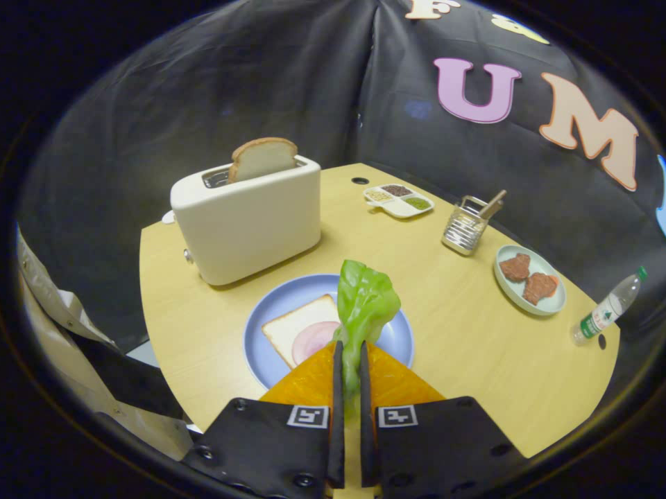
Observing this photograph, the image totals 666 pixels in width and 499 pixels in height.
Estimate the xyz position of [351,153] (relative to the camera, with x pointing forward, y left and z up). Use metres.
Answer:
(0.911, -0.070, 0.482)

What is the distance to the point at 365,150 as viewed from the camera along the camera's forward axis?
34.01 inches

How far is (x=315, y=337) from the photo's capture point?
9.69 inches

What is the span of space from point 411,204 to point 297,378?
534mm

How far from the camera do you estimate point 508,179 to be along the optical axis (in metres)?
0.506

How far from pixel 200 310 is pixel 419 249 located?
0.413 meters

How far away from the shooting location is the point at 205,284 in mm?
333

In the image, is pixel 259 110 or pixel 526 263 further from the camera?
pixel 259 110

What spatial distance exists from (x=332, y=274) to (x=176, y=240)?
0.363 m

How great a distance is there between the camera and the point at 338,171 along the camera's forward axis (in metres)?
0.733

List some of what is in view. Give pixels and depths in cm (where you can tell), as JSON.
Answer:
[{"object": "metal holder", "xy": [464, 229], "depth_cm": 38.9}, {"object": "table", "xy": [460, 333], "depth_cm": 27.9}, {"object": "bread slice", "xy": [291, 326], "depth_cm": 25.4}, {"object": "toaster", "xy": [246, 222], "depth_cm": 27.7}, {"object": "bottle", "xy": [606, 309]}, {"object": "small divided dish", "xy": [399, 199], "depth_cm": 54.8}]

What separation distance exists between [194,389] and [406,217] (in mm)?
559

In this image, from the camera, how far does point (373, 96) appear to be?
69.5cm

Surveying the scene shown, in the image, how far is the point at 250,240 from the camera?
30.2 centimetres

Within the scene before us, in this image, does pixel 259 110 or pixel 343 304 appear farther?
pixel 259 110

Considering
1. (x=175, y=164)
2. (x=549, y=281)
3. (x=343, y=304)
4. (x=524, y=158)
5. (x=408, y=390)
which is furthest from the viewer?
(x=175, y=164)

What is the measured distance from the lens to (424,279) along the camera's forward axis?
0.365m

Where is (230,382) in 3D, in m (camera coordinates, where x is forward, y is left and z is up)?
(0.215, 0.134, -0.186)
